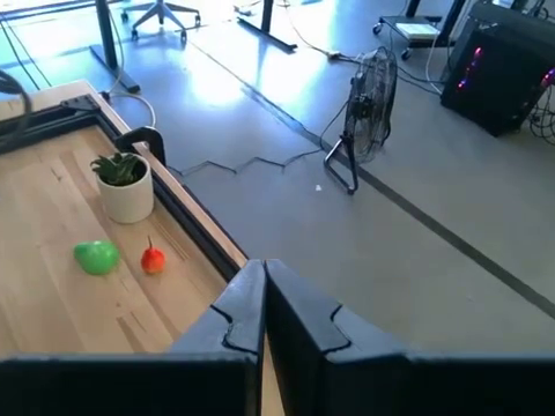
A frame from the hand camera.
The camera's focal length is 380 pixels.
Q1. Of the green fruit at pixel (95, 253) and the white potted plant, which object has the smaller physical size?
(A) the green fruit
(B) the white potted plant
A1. A

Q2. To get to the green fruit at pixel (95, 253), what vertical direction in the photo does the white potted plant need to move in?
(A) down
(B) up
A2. A

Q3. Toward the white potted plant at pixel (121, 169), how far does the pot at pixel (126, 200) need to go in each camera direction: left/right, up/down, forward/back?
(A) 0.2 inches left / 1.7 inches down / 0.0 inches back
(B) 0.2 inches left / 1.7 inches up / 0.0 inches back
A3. B

